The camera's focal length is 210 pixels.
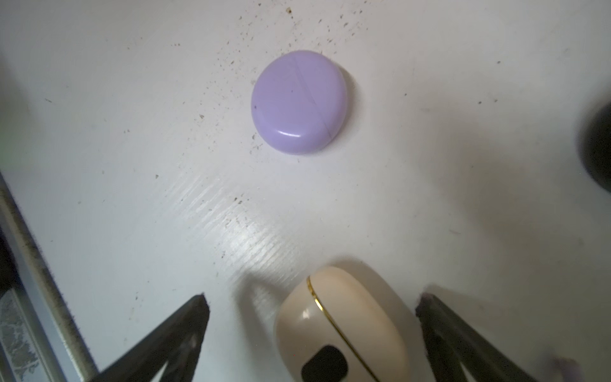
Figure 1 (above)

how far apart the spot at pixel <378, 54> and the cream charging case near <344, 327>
Roughly 12.6 cm

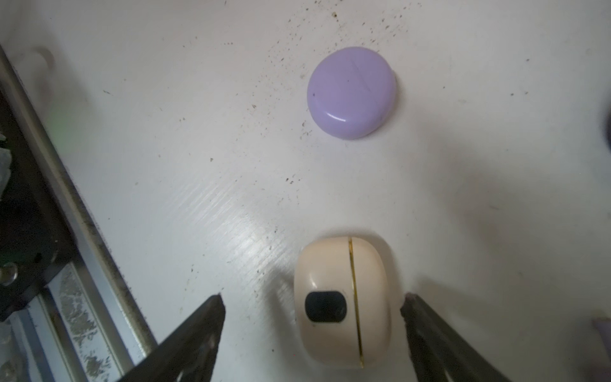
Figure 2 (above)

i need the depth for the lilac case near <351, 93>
Roughly 11.3 cm

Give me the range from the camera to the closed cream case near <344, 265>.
Roughly 9.9 cm

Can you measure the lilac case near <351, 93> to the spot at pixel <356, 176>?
Roughly 4.3 cm

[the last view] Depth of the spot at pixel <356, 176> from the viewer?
Roughly 12.6 cm

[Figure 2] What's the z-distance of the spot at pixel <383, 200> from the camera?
Roughly 12.1 cm

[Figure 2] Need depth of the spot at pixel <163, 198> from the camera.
Roughly 14.6 cm

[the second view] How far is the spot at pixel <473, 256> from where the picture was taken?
Roughly 10.9 cm

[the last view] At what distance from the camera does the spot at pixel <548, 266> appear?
Roughly 10.3 cm

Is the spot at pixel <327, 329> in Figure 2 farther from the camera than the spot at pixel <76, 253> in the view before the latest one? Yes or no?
No

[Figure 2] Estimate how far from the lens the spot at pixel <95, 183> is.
Roughly 15.8 cm

